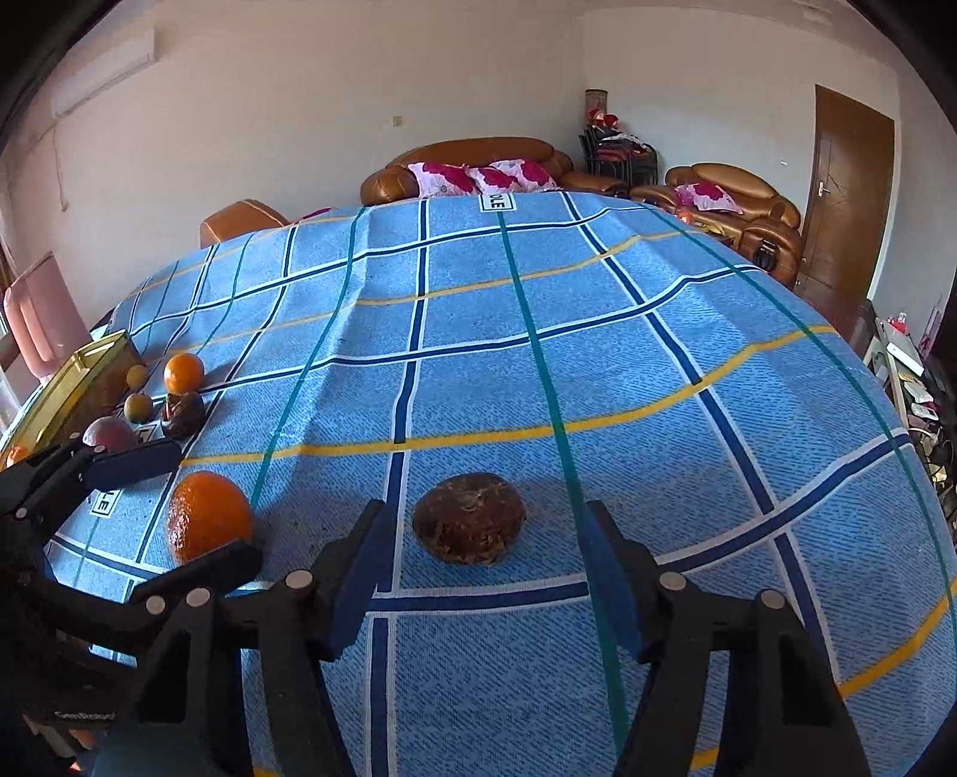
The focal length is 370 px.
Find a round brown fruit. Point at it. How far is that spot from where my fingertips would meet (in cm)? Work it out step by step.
Where the fingertips would meet: pixel (485, 512), depth ~ 12.9 cm
Round brown fruit: pixel (470, 519), depth ~ 11.5 cm
Ahead = object depth - fingertip depth = 11.5 - 12.9 = -1.4 cm
Right of the fingertips ~ -0.5 cm
Down from the fingertips ~ -0.2 cm
Total distance = sqrt(ahead**2 + right**2 + down**2) = sqrt((-1.4)**2 + (-0.5)**2 + (-0.2)**2) = 1.5 cm
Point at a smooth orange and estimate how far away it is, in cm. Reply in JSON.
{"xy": [207, 513], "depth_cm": 11.1}
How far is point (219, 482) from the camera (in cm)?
12.3
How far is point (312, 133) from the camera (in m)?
1.792
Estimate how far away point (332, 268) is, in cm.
33.0
